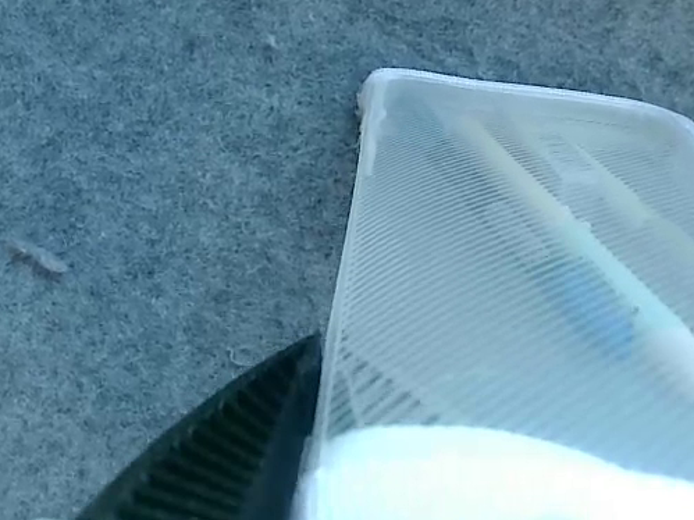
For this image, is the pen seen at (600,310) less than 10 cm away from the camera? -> No.
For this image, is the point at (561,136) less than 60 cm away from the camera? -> Yes.
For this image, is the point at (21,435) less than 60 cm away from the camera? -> Yes.
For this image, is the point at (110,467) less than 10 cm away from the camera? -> No.
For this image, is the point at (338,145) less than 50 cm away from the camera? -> Yes.
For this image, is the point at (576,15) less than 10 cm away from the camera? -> No.
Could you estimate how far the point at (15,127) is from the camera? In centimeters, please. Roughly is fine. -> 26 cm.
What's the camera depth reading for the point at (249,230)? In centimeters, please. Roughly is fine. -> 26 cm.
